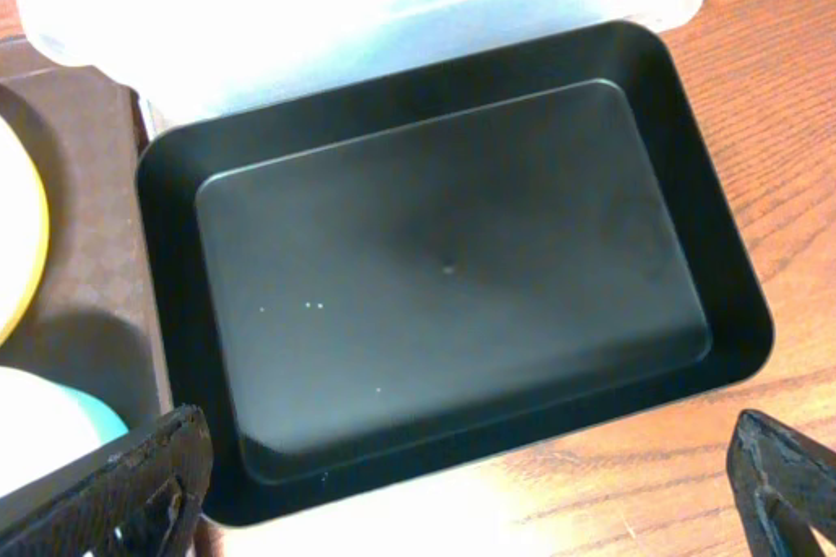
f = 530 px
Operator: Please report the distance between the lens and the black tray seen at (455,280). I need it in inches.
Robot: Estimated at 11.0 in.
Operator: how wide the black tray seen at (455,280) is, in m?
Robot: 0.190 m, roughly.
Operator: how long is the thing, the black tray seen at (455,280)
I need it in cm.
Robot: Best guess, 27.1 cm.
